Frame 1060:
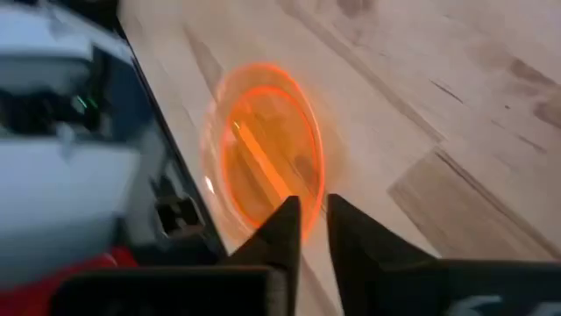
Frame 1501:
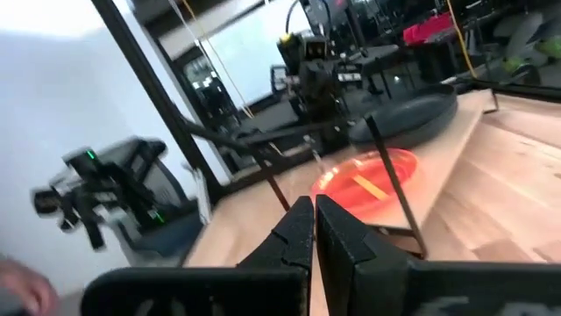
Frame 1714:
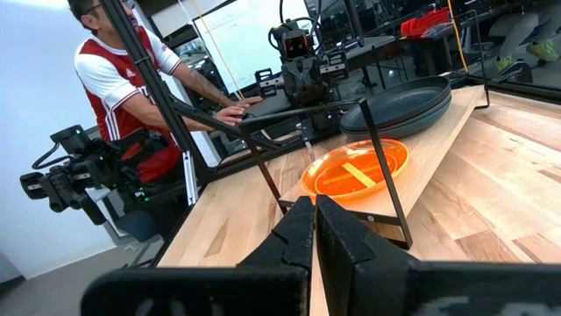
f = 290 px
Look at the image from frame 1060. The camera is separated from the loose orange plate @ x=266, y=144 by 24cm.
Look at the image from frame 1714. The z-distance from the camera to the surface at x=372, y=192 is 35cm.
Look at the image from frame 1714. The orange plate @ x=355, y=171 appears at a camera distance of 42cm.
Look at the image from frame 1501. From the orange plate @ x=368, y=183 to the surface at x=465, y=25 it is 240cm.
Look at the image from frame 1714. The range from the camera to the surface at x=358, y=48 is 105cm.
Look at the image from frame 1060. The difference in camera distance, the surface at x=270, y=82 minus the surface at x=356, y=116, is 5cm.
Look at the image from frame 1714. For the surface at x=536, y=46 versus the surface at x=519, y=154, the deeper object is the surface at x=536, y=46.
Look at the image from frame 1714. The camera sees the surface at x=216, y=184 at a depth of 78cm.
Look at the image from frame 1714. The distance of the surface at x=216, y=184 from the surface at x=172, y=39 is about 305cm.
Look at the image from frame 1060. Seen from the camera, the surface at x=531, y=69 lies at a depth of 12cm.
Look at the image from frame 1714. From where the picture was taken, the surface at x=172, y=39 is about 324cm away.
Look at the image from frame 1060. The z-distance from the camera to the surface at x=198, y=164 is 34cm.
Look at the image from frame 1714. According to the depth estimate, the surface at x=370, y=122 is 26cm from the camera.
